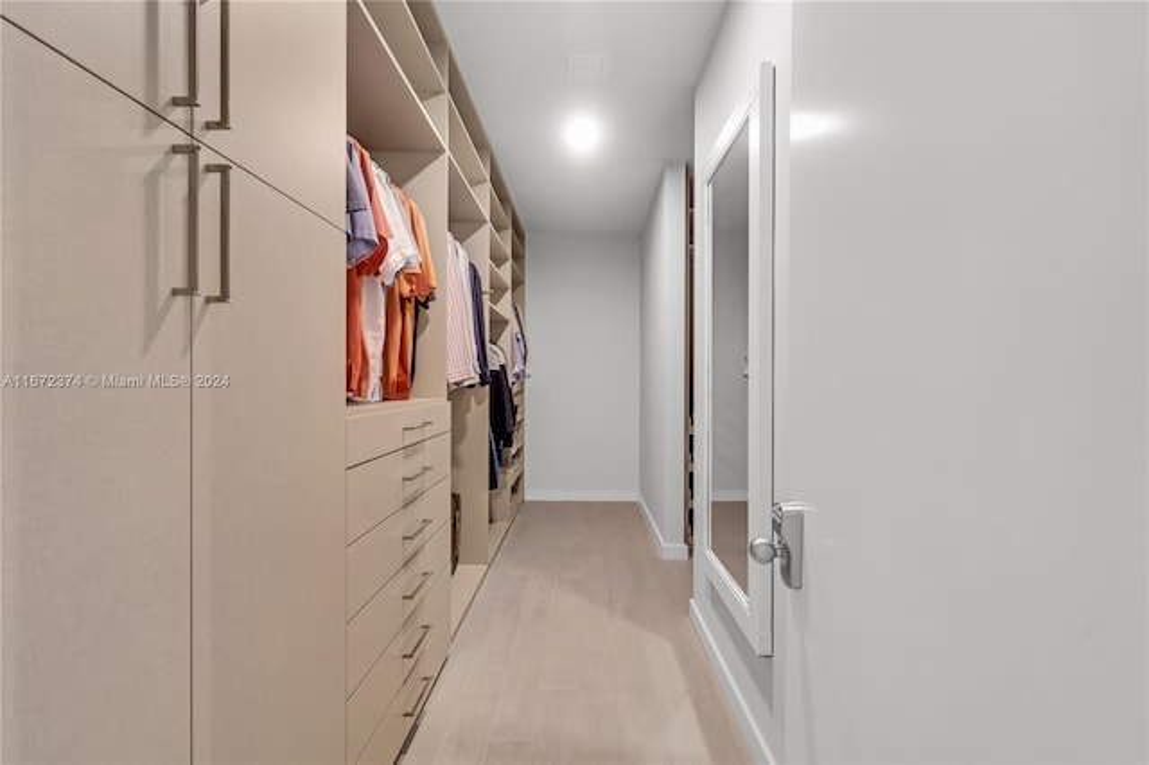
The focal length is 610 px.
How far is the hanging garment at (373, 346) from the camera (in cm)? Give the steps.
Edges: (373, 276), (373, 401)
Real span ≈ 33.4 cm
Apparent span = 401 − 276 = 125 px
Distance = focal length × real span / apparent span = 610 × 33.4 / 125 = 163.0 cm
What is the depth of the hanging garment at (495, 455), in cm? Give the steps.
Edges: (491, 429), (493, 490)
Real span ≈ 35.3 cm
Apparent span = √((493 − 491)² + (490 − 429)²) = 61 px
Distance = focal length × real span / apparent span = 610 × 35.3 / 61 = 353.0 cm
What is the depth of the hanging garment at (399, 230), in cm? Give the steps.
Edges: (377, 164), (385, 285)
Real span ≈ 32.7 cm
Apparent span = √((385 − 377)² + (285 − 164)²) = 121 px
Distance = focal length × real span / apparent span = 610 × 32.7 / 121 = 164.9 cm
